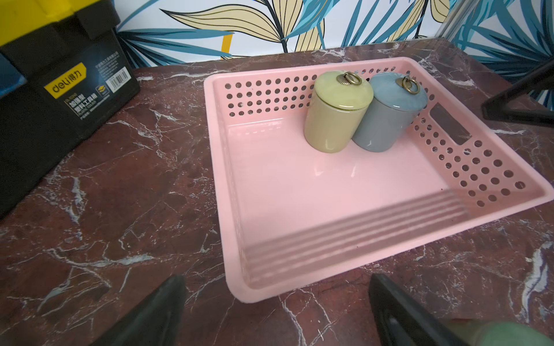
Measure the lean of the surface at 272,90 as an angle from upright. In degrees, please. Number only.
3
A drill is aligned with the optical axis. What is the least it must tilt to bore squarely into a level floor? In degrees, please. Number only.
33
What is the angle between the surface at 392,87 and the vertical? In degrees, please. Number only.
75
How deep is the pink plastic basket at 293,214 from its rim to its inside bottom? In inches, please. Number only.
3.2
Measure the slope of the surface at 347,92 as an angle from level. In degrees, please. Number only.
17
